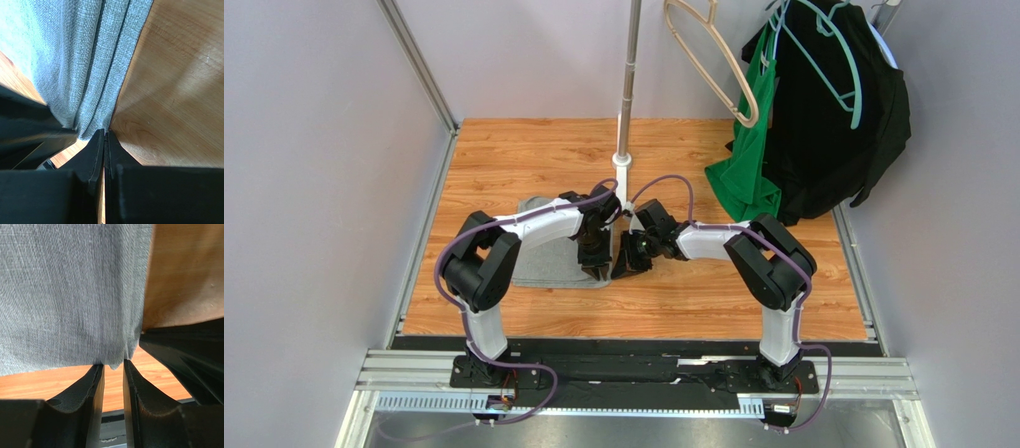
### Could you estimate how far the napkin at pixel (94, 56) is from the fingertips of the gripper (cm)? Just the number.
5.8

